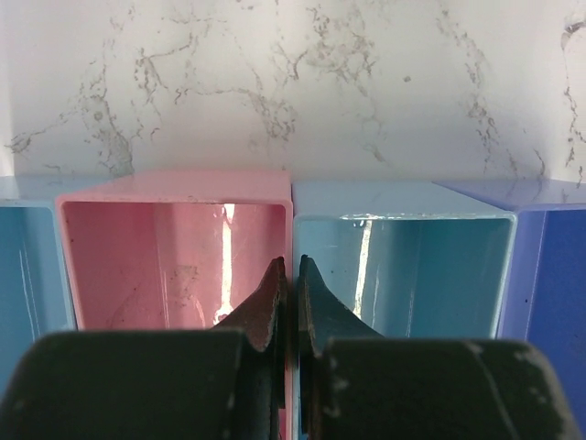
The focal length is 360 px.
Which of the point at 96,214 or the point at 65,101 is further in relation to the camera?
the point at 65,101

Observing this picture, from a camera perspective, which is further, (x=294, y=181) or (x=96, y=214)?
(x=294, y=181)

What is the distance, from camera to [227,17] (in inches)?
6.64

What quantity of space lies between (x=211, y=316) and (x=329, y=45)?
155mm

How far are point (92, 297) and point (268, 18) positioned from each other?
0.145m

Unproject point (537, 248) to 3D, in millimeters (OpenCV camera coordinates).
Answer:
(133, 15, 198)

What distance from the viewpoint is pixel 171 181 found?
15.1 cm

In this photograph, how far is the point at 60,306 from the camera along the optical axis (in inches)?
7.69

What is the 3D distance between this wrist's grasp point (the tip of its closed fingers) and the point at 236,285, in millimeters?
59

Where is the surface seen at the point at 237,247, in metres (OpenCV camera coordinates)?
(-0.032, 0.014, 0.190)

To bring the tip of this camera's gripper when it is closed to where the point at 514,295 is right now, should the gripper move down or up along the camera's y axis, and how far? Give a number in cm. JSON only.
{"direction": "down", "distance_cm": 2.4}

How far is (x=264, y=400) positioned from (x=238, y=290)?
14.1 cm

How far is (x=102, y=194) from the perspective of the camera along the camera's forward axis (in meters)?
0.120

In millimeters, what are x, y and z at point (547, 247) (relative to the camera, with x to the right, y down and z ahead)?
(136, 14, 194)

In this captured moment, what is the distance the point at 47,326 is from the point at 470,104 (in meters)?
0.257

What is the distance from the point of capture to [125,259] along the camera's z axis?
159 mm

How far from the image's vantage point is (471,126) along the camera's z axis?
185mm

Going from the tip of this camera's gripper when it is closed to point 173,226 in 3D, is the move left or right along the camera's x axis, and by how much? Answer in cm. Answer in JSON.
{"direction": "left", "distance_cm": 6.3}

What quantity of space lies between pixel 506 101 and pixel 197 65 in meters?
0.157

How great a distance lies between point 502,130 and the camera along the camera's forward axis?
18.7 cm

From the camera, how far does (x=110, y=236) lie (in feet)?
0.481

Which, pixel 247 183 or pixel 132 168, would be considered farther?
pixel 132 168

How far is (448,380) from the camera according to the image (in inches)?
1.25

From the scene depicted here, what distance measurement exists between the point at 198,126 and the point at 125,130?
0.036 m

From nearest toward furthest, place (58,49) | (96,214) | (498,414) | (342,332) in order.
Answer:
(498,414), (342,332), (96,214), (58,49)

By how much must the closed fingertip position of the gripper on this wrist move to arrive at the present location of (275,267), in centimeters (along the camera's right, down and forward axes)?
(-0.7, -0.2, -1.9)

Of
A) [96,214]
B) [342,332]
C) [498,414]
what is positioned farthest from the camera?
[96,214]
